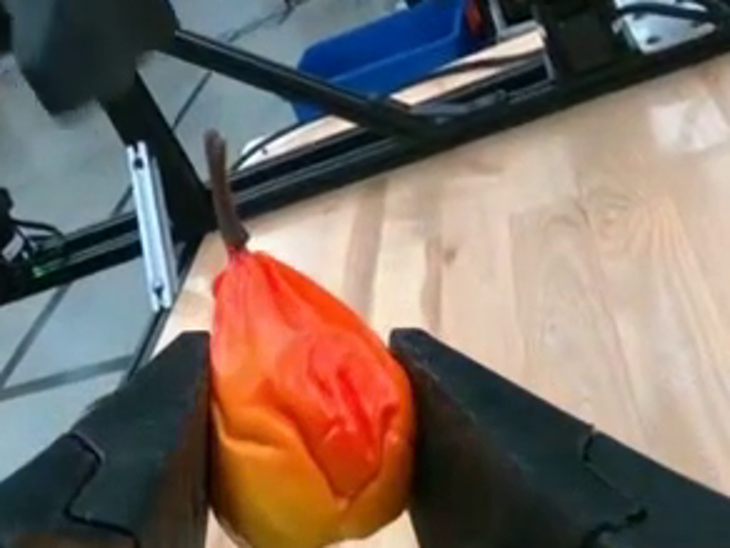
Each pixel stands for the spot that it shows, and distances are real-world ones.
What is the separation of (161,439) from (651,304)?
405mm

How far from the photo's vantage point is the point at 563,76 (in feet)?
2.119

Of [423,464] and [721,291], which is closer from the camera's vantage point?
[423,464]

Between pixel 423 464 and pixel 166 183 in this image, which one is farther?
pixel 166 183

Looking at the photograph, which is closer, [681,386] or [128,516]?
[128,516]

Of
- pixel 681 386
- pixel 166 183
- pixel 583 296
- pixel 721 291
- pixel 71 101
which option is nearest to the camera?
pixel 71 101

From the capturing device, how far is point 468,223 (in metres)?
0.577

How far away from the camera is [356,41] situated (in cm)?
256.1

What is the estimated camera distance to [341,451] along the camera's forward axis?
0.291ft

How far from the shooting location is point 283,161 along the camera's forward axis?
74.3 cm

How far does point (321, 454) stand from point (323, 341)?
1.3 centimetres

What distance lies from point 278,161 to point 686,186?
1.179 ft

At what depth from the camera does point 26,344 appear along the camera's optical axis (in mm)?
2736

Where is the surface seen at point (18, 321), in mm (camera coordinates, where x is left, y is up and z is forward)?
(1335, -187, 2936)

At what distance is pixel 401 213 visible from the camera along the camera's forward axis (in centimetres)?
62.4

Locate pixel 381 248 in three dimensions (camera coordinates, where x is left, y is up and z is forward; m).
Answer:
(-0.008, 0.019, 0.595)

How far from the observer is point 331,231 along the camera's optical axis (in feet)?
2.128

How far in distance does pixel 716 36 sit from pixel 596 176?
0.153 m

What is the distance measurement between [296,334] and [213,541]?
1.196 feet

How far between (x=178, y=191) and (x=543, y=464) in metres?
0.679

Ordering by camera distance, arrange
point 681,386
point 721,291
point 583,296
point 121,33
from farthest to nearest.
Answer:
point 583,296
point 721,291
point 681,386
point 121,33

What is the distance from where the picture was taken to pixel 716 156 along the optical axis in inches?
20.58

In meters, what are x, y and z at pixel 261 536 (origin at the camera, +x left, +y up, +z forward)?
(0.012, -0.028, 0.089)
